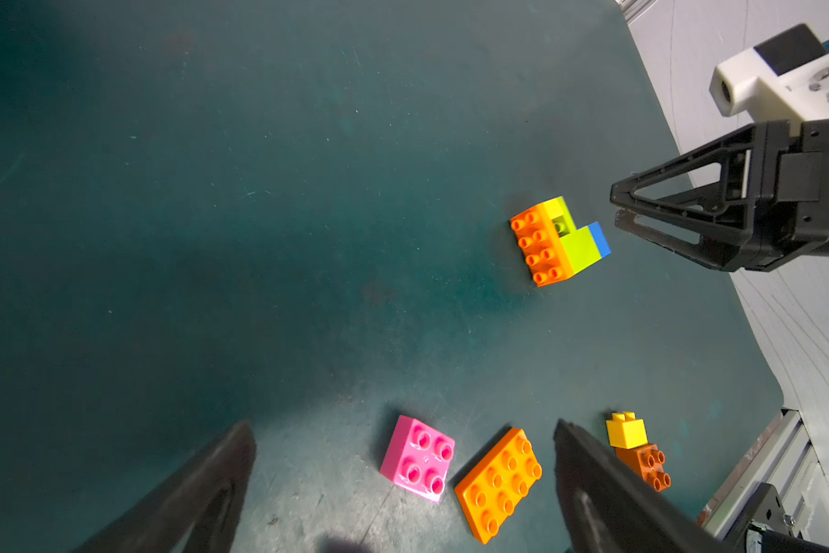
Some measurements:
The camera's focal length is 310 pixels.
1. Distance between end-effector fingertips and the loose magenta brick?
A. 144 millimetres
B. 232 millimetres
C. 89 millimetres
C. 89 millimetres
